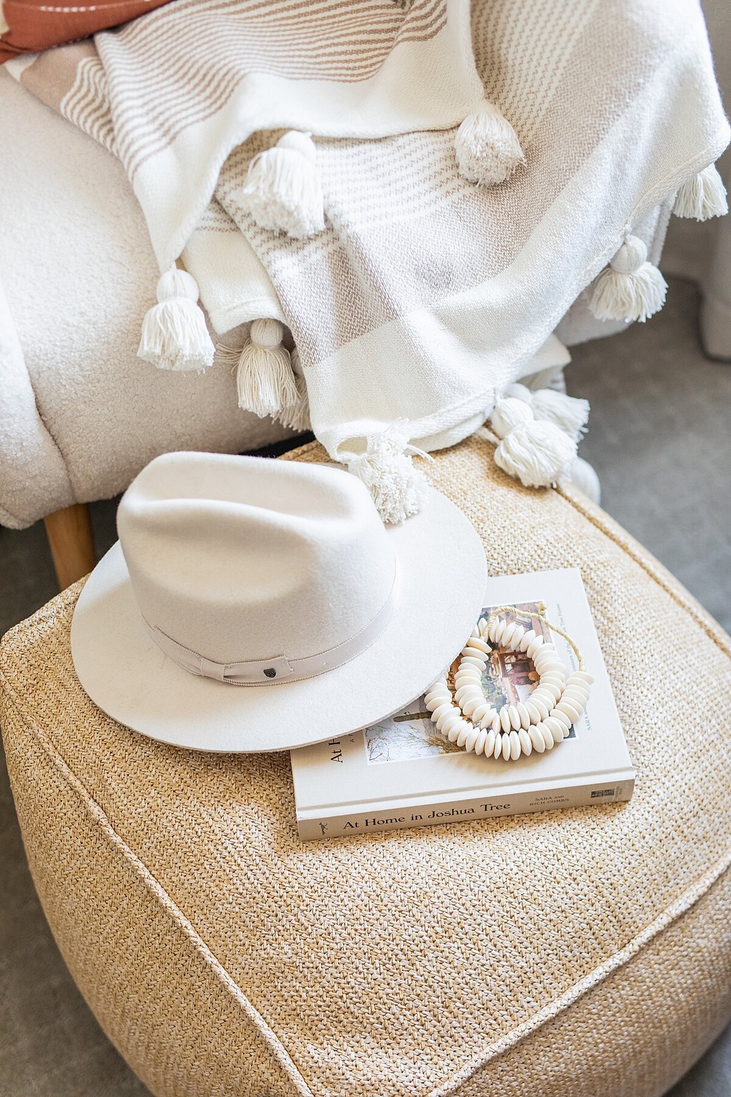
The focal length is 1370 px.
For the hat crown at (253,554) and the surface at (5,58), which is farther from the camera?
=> the surface at (5,58)
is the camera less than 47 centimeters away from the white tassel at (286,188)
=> no
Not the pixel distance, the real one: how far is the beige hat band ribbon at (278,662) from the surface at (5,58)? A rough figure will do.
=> 78 centimeters
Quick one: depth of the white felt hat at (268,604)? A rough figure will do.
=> 101 centimeters
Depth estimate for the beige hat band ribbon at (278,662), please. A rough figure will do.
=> 106 centimeters
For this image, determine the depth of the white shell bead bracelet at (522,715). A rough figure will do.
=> 106 centimeters
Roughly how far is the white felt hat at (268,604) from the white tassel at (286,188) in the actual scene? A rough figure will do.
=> 38 centimeters
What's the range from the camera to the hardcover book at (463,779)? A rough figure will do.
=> 105 centimeters
